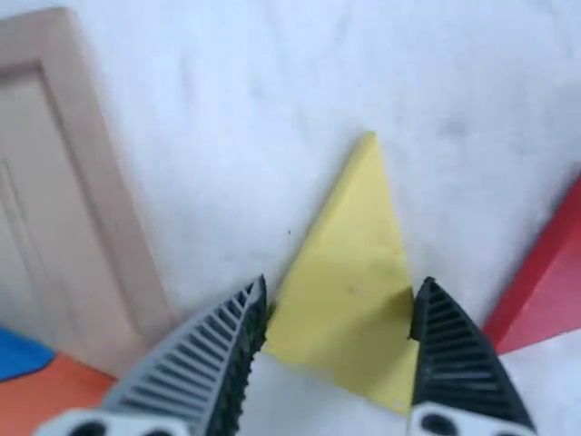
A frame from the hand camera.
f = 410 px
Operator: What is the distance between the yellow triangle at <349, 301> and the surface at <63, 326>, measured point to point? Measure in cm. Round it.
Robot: 8 cm
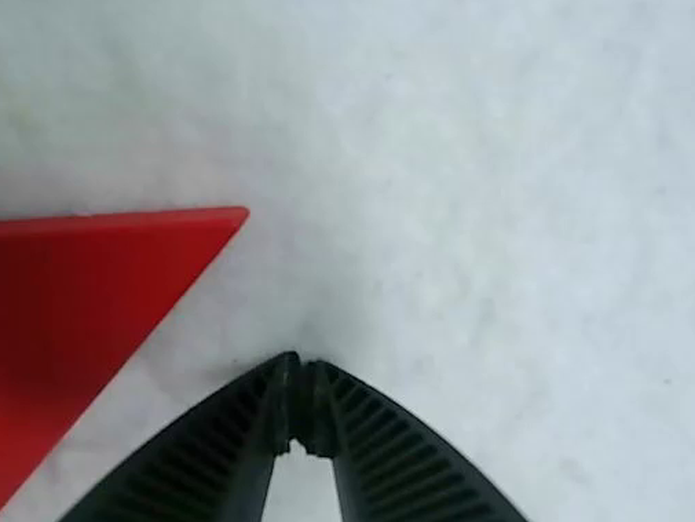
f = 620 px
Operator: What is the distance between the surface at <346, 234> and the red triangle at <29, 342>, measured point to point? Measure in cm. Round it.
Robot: 6 cm
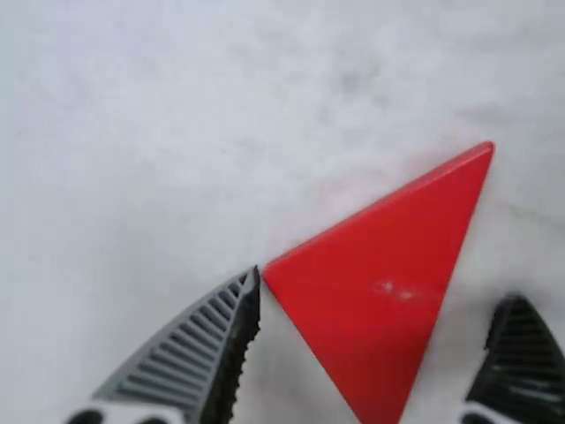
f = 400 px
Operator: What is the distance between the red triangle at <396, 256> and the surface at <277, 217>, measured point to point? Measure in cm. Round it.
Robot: 3 cm
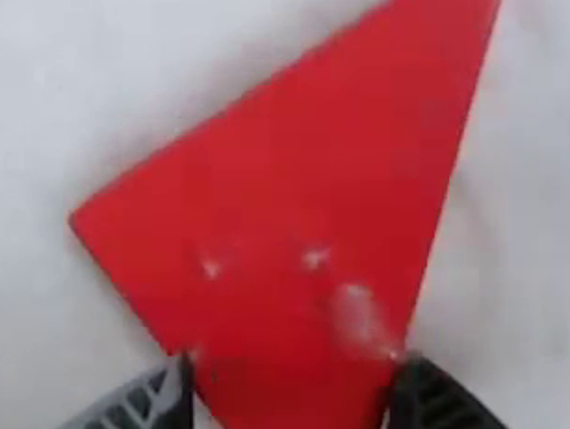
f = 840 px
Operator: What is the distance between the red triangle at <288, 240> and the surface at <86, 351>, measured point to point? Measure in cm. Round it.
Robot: 3 cm
